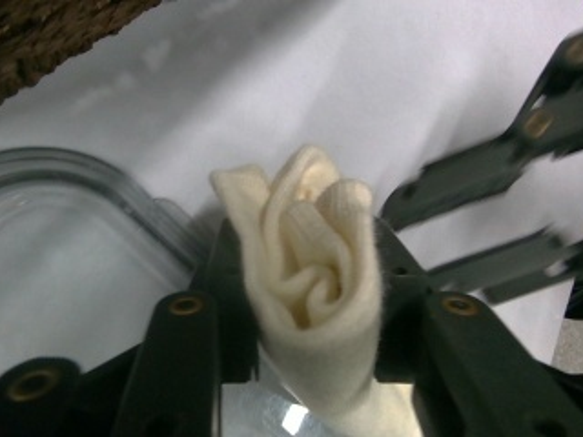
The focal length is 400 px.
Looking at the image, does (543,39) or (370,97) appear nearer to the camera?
(370,97)

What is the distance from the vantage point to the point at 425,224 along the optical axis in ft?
0.549

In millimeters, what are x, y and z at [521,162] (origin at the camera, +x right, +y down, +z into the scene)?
(64, -15, 115)

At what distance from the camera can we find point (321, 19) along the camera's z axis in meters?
0.161

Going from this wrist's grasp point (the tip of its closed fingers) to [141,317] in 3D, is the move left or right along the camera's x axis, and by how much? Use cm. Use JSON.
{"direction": "left", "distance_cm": 4.1}

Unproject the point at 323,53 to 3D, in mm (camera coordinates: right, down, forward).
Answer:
(12, -65, 157)

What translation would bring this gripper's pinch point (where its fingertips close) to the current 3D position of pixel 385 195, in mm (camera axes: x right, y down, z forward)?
(36, -16, 45)

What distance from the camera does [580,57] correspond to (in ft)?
0.377

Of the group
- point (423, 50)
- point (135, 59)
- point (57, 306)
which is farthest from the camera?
point (423, 50)

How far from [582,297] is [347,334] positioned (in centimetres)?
126.9

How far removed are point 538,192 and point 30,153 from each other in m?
0.233

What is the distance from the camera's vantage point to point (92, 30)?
99 millimetres

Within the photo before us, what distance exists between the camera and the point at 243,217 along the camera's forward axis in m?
0.083

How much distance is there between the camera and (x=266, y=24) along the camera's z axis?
0.145 meters

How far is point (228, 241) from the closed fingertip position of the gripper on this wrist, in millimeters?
35

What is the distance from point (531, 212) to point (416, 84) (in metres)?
0.092

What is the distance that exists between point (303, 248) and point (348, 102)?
9.8 cm

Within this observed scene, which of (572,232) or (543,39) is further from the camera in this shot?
(543,39)

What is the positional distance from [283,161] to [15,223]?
0.081 m

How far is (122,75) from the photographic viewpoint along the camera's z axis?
11.2 centimetres

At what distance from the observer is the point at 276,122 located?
0.454 ft

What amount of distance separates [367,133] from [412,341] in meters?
0.106

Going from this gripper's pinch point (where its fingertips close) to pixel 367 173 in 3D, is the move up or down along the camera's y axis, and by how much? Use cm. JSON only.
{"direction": "up", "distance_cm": 2.5}

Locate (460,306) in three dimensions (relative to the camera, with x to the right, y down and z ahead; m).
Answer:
(0.027, 0.014, 0.066)

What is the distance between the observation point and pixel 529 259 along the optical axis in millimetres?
103

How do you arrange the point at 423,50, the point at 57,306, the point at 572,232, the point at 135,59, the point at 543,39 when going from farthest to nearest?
the point at 543,39 > the point at 572,232 > the point at 423,50 > the point at 135,59 > the point at 57,306

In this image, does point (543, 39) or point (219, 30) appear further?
point (543, 39)
